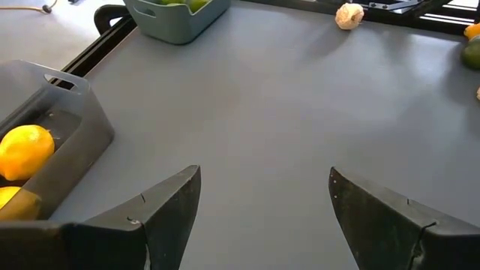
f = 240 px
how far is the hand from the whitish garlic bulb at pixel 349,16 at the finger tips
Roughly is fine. 0.42m.
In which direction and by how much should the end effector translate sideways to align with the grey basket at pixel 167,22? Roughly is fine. Left 0.13m.
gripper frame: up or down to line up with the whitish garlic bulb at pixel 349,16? Up.
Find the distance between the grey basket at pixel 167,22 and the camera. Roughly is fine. 0.40m.
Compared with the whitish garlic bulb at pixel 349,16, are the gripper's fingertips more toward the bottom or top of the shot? Bottom.
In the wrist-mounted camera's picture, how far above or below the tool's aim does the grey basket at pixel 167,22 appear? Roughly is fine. Up 0.10m.
